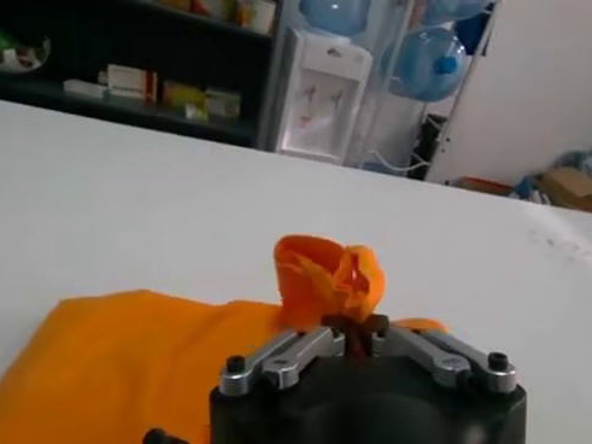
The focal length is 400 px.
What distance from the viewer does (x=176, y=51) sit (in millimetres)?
1673

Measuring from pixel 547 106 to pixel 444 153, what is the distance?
23.58 inches

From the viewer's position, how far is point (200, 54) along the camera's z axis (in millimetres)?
1687

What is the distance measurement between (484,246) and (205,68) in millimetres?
1503

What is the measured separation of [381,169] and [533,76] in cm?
93.8

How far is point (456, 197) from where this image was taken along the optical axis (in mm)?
670

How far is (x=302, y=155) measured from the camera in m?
1.613

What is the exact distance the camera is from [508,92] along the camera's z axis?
194.2 cm

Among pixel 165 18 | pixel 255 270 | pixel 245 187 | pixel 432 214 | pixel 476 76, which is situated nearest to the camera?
pixel 255 270

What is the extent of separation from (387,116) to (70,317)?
185.5cm

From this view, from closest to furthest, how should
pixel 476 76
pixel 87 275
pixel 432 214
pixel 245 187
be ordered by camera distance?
pixel 87 275 → pixel 245 187 → pixel 432 214 → pixel 476 76

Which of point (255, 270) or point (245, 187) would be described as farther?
point (245, 187)

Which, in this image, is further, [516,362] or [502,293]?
[502,293]

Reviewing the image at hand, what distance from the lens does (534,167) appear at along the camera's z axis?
2.190 m

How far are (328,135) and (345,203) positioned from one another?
1.107 meters

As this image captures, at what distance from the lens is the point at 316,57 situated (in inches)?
55.46

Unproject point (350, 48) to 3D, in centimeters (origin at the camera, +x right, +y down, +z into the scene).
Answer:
(19.8, -62.2, 142.7)

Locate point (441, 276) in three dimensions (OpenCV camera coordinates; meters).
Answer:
(0.171, 0.064, 0.450)

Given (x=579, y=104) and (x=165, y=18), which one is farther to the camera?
(x=579, y=104)

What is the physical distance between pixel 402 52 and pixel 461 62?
227 mm

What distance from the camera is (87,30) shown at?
1616 millimetres

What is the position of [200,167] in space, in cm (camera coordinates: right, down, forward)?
(-12.6, -7.3, 54.8)

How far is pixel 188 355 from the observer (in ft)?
0.883
